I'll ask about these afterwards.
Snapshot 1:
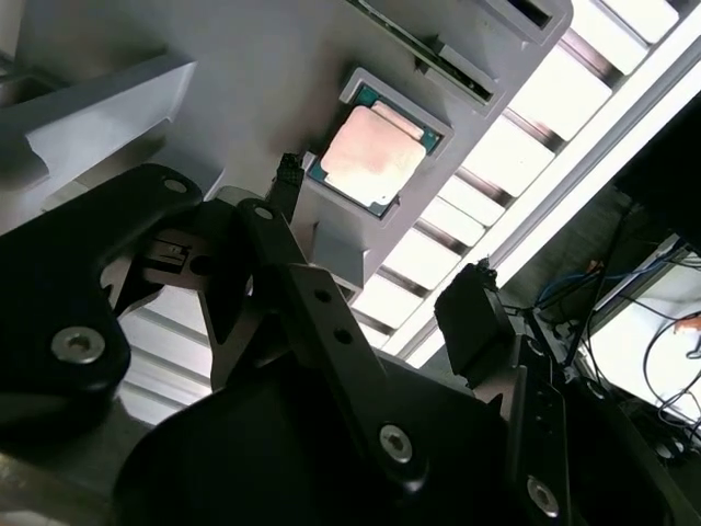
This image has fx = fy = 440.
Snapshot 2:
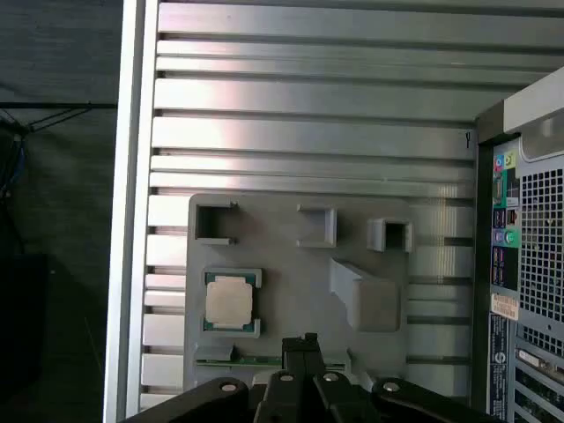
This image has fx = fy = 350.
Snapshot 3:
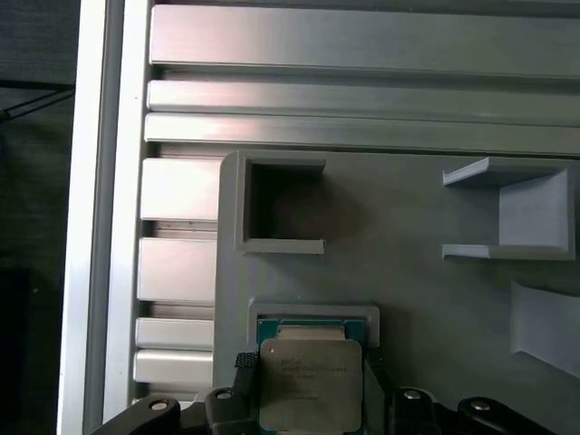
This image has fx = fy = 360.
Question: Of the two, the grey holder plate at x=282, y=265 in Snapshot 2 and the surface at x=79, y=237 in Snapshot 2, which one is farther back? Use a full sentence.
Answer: Out of the grey holder plate at x=282, y=265 in Snapshot 2 and the surface at x=79, y=237 in Snapshot 2, the one further from the camera is the surface at x=79, y=237 in Snapshot 2.

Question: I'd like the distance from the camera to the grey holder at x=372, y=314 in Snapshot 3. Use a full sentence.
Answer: The distance from the camera to the grey holder at x=372, y=314 in Snapshot 3 comes out to 6.4 inches.

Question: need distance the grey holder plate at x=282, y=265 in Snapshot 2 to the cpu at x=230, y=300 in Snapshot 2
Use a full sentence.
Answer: The estimated distance from the cpu at x=230, y=300 in Snapshot 2 to the grey holder plate at x=282, y=265 in Snapshot 2 is 2.4 inches.

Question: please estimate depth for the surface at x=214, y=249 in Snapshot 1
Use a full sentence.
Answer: The surface at x=214, y=249 in Snapshot 1 lies at roughly 4.0 inches from the camera.

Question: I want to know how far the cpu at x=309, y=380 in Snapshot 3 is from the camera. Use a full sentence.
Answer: The cpu at x=309, y=380 in Snapshot 3 appears at a camera distance of 5.7 inches.

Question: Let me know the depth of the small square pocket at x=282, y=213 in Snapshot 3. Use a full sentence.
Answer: The small square pocket at x=282, y=213 in Snapshot 3 sits 6.8 inches from the camera.

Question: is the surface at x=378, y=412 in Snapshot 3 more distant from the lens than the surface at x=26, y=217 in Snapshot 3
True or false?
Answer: false

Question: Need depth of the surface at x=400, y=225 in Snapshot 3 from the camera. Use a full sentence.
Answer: Seen from the camera, the surface at x=400, y=225 in Snapshot 3 lies at a depth of 6.8 inches.

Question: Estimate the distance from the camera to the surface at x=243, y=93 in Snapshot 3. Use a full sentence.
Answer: The range from the camera to the surface at x=243, y=93 in Snapshot 3 is 7.2 inches.

